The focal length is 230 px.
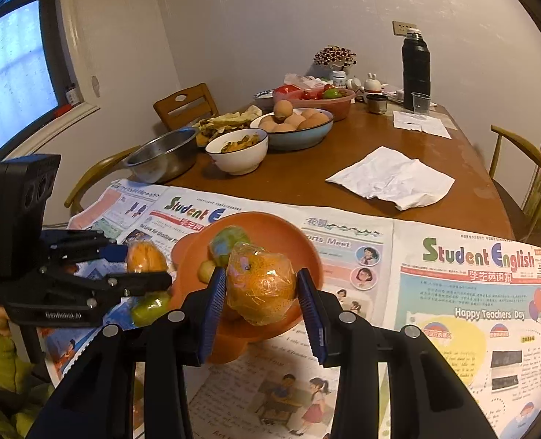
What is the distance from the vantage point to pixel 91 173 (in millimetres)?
812

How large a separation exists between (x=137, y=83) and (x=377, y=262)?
1.404 metres

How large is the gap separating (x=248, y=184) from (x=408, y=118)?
0.522 meters

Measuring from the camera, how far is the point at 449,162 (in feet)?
1.083

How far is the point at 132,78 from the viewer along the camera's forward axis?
90.8 cm

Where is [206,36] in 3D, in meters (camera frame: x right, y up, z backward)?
(-0.358, 1.061, -0.944)

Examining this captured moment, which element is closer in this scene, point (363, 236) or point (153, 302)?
point (153, 302)

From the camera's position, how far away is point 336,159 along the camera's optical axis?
1.264 ft

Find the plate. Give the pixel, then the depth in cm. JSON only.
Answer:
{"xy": [286, 233], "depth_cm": 23.8}

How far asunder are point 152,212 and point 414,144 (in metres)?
0.541

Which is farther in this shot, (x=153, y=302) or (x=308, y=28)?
(x=308, y=28)

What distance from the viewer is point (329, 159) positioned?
0.391 metres

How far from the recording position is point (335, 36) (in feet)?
2.513

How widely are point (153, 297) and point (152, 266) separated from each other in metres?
0.042

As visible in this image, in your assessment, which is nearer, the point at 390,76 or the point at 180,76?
the point at 390,76

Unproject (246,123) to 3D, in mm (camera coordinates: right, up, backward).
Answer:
(-59, 246, -537)

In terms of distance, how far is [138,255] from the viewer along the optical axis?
157mm

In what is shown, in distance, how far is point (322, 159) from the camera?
39.3 centimetres
